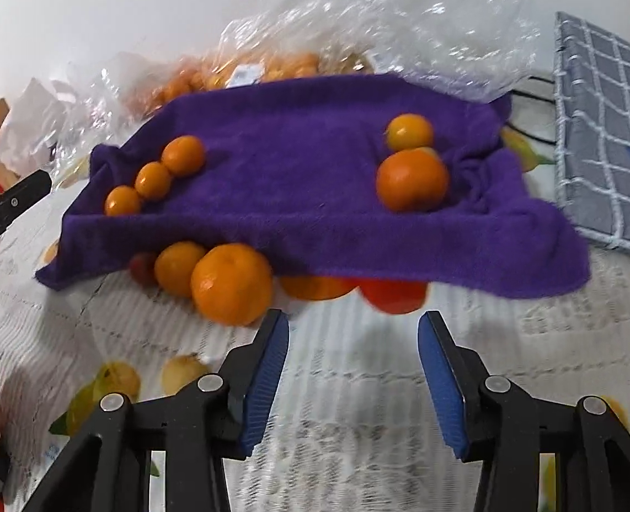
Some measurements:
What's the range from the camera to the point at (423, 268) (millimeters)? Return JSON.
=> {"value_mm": 168}
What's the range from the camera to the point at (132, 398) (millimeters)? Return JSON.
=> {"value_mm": 154}
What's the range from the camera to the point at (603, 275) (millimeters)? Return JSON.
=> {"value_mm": 144}
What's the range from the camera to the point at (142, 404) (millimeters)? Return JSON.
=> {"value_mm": 77}
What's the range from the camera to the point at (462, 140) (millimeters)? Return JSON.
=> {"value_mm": 222}
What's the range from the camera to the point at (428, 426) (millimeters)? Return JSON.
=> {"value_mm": 126}
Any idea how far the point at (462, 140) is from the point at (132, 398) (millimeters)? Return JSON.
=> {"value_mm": 271}
